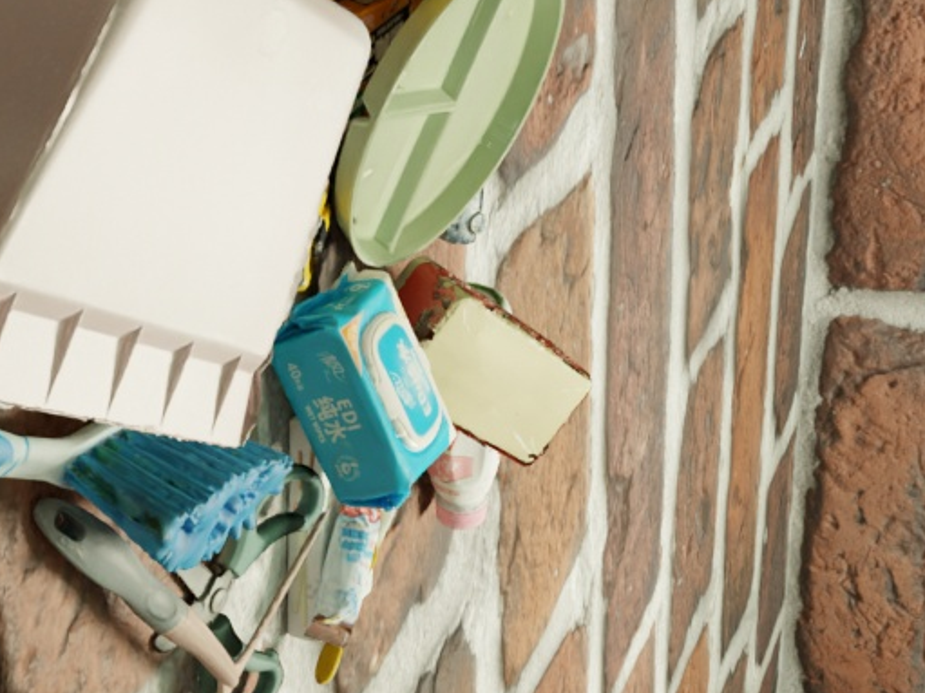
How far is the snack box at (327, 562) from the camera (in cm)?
109.7
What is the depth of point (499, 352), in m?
1.103
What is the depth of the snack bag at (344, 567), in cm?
106.3
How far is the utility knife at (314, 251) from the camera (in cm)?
93.9
